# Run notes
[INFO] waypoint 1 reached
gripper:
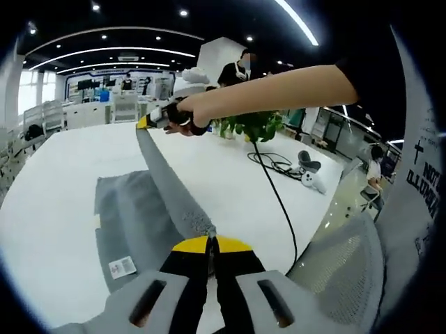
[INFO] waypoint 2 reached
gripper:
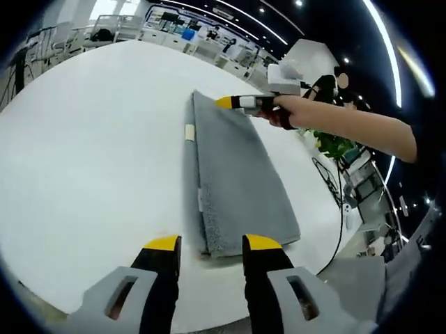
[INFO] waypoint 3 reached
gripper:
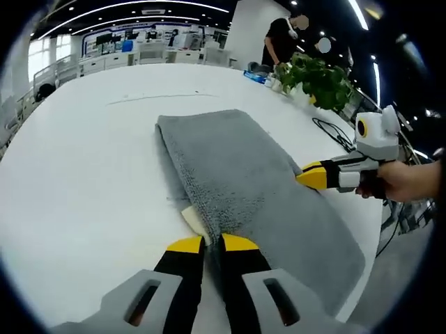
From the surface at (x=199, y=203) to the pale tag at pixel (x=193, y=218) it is 0.015 metres.
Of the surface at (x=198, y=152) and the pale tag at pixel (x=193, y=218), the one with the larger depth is the surface at (x=198, y=152).
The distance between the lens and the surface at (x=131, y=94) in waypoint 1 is 2.184 metres.
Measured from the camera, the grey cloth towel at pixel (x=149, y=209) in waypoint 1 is 0.302 metres away.
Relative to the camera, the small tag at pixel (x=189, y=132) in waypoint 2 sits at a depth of 0.242 metres.
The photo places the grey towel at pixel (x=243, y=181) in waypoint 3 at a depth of 0.154 metres.
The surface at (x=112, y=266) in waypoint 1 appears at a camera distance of 0.159 metres.
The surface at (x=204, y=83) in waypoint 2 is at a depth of 0.465 metres.
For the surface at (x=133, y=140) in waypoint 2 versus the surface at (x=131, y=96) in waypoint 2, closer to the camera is the surface at (x=133, y=140) in waypoint 2.
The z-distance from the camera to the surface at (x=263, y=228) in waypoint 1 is 0.323 metres.
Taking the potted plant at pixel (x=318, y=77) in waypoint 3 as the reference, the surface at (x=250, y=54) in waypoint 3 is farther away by 1.949 metres.
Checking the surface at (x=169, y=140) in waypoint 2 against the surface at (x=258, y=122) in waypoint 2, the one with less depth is the surface at (x=169, y=140) in waypoint 2.
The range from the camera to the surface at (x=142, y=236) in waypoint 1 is 0.236 metres.
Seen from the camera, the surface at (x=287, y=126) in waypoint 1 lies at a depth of 1.710 metres.
